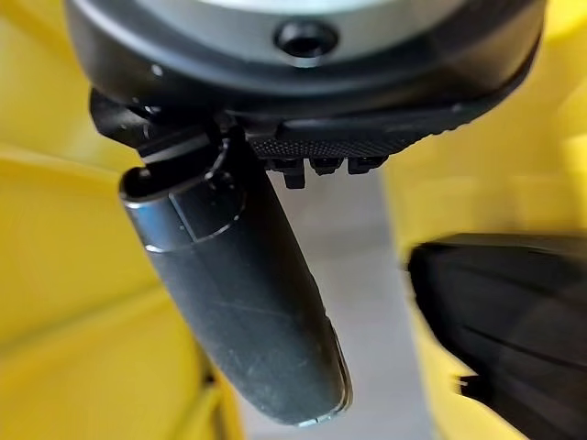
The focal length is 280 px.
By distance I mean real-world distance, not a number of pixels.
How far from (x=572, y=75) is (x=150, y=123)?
209mm

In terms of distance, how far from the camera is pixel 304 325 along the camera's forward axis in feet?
0.25

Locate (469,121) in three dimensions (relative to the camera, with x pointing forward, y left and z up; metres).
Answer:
(0.061, -0.039, 0.024)

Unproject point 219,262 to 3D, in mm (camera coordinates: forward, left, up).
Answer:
(60, 16, -7)

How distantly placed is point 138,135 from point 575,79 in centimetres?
21.1

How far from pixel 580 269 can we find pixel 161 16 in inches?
9.70

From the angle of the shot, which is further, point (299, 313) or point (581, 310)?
point (581, 310)

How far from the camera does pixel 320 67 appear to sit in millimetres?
47

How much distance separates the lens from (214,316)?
6.7cm

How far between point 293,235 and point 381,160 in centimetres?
6.4

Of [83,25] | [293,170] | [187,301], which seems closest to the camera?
[83,25]

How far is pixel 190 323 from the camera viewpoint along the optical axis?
7.2 centimetres

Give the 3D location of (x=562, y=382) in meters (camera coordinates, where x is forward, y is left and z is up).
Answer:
(0.206, -0.206, -0.118)

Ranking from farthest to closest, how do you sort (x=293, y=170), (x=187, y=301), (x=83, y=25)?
(x=293, y=170)
(x=187, y=301)
(x=83, y=25)

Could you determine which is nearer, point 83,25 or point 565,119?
point 83,25

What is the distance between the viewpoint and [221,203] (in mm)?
57

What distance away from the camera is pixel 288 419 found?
0.286 ft

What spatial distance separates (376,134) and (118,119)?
5.8 centimetres

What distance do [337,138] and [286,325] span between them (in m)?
0.05

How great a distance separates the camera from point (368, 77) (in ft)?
0.15

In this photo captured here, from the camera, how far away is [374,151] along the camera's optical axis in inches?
3.15

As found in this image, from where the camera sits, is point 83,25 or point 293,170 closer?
point 83,25

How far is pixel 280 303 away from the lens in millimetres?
71
